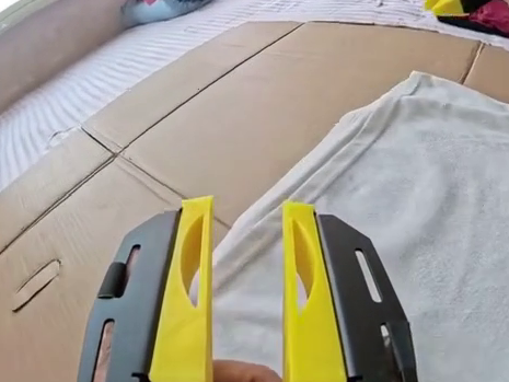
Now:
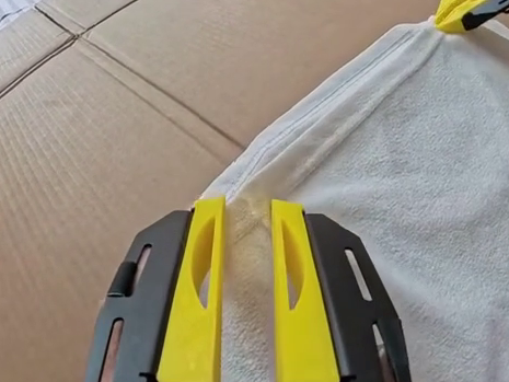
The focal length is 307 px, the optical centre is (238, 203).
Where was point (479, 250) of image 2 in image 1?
[411, 276]
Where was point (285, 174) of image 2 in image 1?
[257, 243]
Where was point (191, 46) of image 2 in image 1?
[200, 158]
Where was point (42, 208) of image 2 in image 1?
[99, 279]
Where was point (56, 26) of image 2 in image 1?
[100, 146]
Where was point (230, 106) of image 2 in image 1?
[226, 201]
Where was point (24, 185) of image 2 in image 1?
[86, 264]
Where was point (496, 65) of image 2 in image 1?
[441, 122]
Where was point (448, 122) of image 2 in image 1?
[388, 183]
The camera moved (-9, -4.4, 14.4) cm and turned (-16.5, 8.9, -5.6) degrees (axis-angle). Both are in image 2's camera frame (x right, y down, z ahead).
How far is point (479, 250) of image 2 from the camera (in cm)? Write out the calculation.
Match in image 1: (411, 276)
Lens distortion: too large to triangulate
Depth by eye: about 26.0 cm
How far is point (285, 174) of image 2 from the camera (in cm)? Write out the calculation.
Match in image 1: (257, 243)
Lens distortion: small
Corrected for the turn = (257, 243) rotated by (16.5, -8.9, 5.6) degrees = (209, 153)
Parallax in x = 209 - 285 = -76 px
Pixels from centre = 209 - 238 = -29 px
Depth = (focal length * move right - pixels from centre * move ahead) / parallax = (307 * (-9) - (-29) * 14.4) / (-76) = (-2763 - (-417.6)) / (-76) = -2345.4 / (-76) = 30.9 cm
